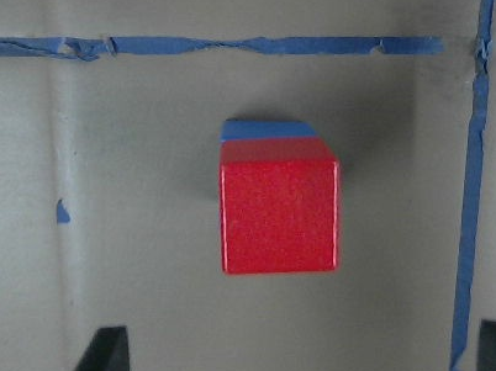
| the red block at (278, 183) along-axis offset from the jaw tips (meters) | 0.074 |
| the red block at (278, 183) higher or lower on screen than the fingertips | higher |
